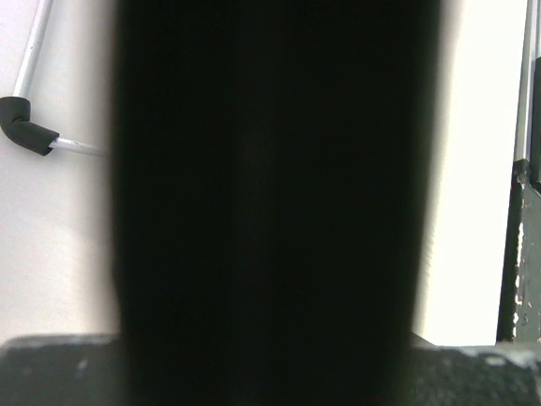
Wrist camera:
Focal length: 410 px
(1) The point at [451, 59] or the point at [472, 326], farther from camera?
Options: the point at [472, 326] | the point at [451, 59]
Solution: the point at [451, 59]
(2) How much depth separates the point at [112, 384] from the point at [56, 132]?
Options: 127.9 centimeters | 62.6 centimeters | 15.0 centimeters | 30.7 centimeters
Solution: 15.0 centimeters
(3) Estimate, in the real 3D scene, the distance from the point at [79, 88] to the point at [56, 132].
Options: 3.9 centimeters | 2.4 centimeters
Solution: 2.4 centimeters
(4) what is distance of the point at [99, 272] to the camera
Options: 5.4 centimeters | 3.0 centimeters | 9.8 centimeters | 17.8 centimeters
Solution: 17.8 centimeters
